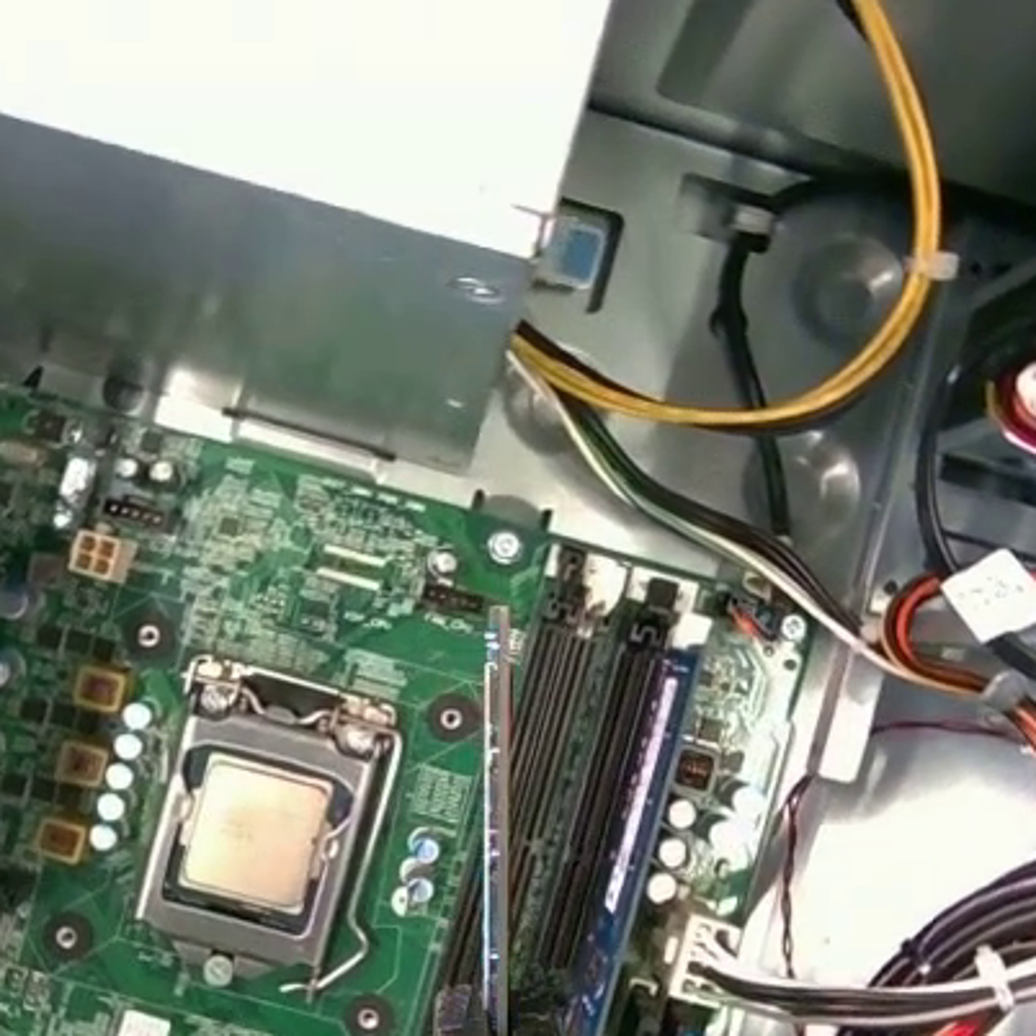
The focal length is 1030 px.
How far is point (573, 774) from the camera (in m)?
0.243
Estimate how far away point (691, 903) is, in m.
0.238
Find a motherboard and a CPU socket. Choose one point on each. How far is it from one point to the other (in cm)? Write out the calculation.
Motherboard: pixel (119, 707), depth ≈ 24.4 cm
CPU socket: pixel (279, 779), depth ≈ 24.0 cm
Offset in the image plane ≈ 4.2 cm
Depth offset = 24.4 - 24.0 = 0.4 cm
Total distance = sqrt(offset in the image plane^2 + depth offset^2) = sqrt(4.2^2 + 0.4^2) = 4.2 cm
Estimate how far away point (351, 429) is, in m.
0.236
